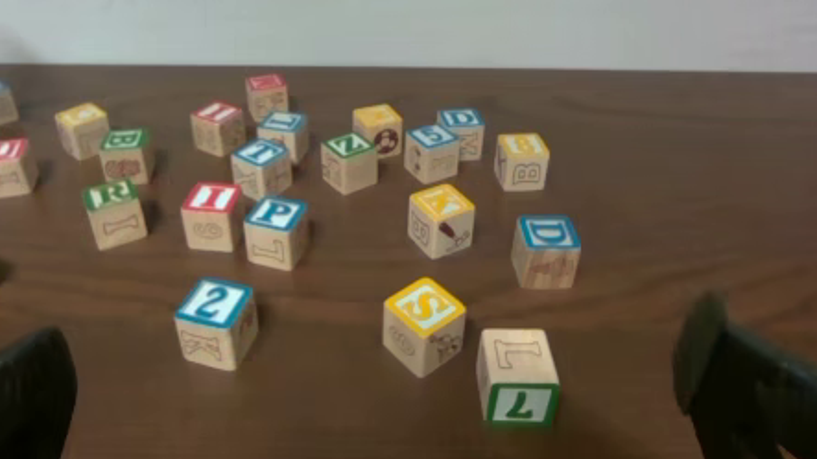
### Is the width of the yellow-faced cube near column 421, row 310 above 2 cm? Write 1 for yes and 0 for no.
1

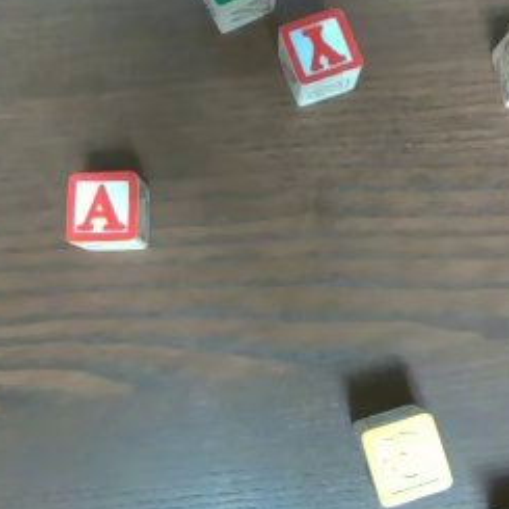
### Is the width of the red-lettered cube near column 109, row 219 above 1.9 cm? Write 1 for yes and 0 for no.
1

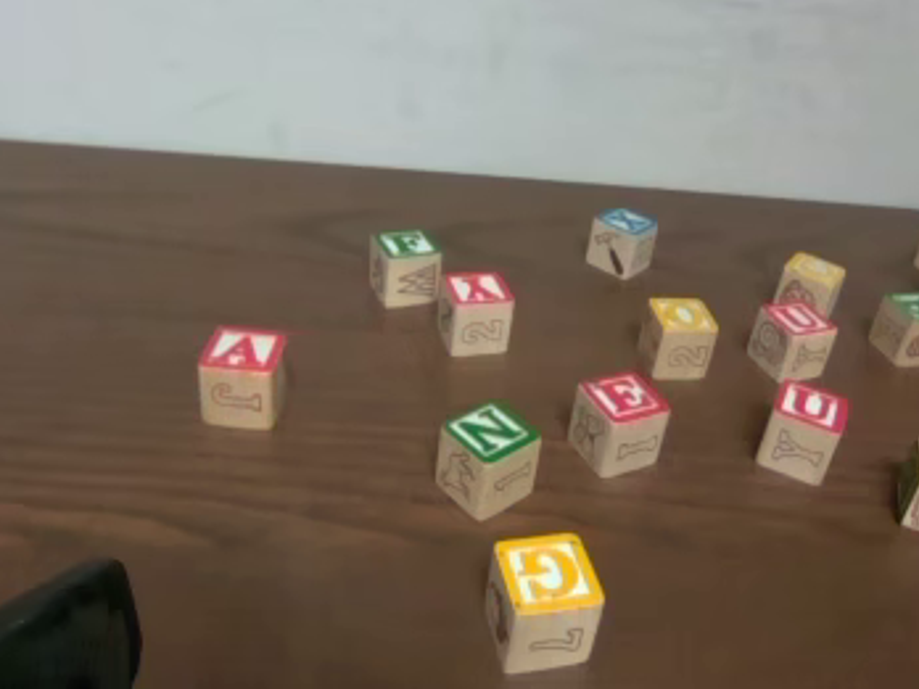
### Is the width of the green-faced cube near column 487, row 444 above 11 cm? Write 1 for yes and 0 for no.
0

